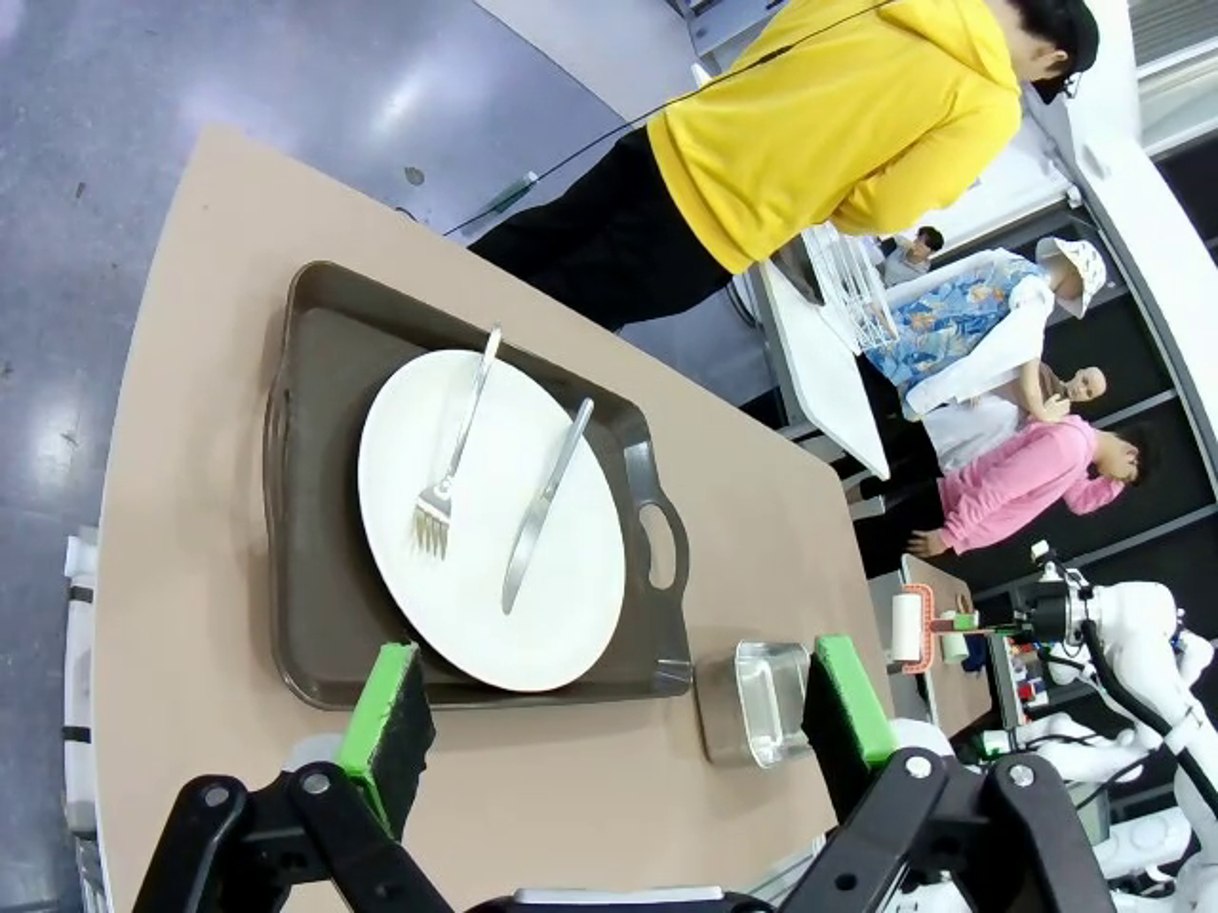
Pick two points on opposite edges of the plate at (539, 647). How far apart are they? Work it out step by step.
Physical size ≈ 25.2 cm
Edges: (411, 362), (570, 680)
Size in the image = √((570 - 411)² + (680 - 362)²) = 356 px
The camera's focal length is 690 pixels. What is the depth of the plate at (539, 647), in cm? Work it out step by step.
Distance = focal length × physical size / size in the image = 690 × 25.2 / 356 = 48.8 cm
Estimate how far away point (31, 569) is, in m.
0.807
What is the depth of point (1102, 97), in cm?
327.6
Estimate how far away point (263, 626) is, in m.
0.340
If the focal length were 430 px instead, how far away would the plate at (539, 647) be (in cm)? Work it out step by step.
Distance = focal length × physical size / size in the image = 430 × 25.2 / 356 = 30.4 cm
